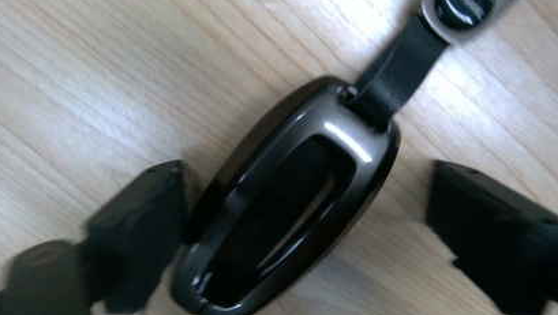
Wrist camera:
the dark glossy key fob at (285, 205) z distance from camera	7.9 cm
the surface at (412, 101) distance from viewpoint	9.1 cm
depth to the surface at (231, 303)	8.3 cm
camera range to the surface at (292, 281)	8.1 cm
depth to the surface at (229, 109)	9.4 cm
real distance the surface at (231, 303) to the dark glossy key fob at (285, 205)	3.2 cm
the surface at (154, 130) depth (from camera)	9.6 cm
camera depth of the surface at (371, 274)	10.9 cm
